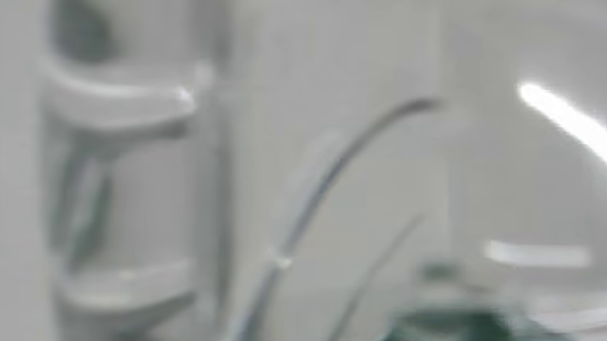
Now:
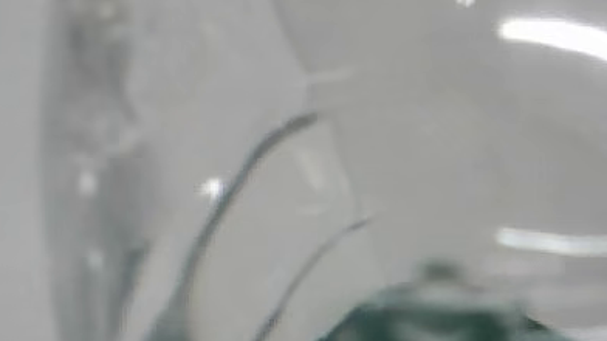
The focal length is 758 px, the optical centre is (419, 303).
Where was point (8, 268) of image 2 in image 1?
[2, 166]
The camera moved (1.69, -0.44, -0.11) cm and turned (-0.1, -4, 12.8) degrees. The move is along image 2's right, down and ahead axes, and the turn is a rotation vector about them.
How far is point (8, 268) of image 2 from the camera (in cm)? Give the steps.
In image 1: (2, 166)
Lens distortion: small
With the camera's turn undone = (2, 166) rotated by (0.1, 4, -12.8) degrees = (49, 256)
Shift in x = 49 - 8 = 41 px
Pixels from centre = 49 - 419 = -370 px
Depth = (focal length × move right - pixels from centre × move ahead) / shift = (758 × 1.69 - (-370) × (-0.11)) / 41 = (1281.02 - 40.7) / 41 = 1240.32 / 41 = 30.3 cm
